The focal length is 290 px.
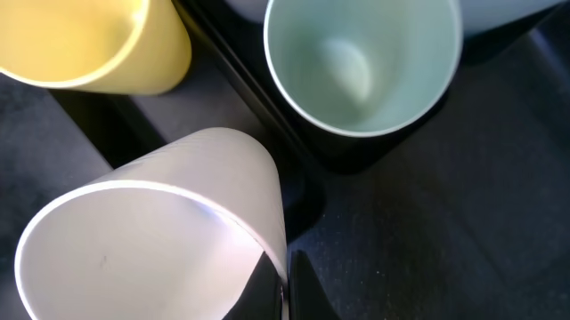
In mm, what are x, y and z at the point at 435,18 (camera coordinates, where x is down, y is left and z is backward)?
(-59, -62, -118)

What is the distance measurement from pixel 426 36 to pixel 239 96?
0.379 feet

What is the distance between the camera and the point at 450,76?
11.3 centimetres

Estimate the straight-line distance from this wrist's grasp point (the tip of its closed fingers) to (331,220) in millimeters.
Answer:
114

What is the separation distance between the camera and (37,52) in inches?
5.13

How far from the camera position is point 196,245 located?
145 mm

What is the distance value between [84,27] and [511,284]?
0.334 meters

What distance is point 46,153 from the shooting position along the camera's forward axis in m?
0.202

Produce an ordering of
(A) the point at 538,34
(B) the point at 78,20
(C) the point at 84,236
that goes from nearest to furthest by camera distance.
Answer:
(C) the point at 84,236 → (B) the point at 78,20 → (A) the point at 538,34

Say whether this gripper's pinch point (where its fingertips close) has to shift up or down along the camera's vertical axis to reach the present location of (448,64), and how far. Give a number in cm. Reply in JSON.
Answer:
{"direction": "up", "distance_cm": 7.0}

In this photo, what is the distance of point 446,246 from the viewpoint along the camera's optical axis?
0.211 metres

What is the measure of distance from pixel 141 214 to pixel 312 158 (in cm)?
11.4

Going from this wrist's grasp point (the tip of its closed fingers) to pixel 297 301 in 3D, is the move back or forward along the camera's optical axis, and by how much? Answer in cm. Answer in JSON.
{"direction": "back", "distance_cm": 3.3}

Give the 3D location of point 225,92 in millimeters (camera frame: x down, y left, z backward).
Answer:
(-47, 39, -196)

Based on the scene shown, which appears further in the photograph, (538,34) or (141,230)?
(538,34)

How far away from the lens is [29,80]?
0.359 feet

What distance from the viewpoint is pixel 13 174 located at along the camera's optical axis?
0.203m

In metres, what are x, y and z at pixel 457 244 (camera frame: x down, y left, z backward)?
(0.059, -0.126, -0.211)

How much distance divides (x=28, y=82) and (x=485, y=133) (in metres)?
0.256

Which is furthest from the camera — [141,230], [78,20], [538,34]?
[538,34]

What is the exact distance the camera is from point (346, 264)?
0.692 ft

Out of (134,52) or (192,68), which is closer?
(134,52)

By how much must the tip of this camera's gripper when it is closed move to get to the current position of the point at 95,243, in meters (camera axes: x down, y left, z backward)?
(-0.001, 0.070, -0.007)

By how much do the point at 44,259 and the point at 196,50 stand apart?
14.9 cm

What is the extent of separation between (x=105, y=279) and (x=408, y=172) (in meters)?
0.186

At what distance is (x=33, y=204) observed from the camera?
20.5 cm

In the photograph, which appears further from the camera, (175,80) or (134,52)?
(175,80)
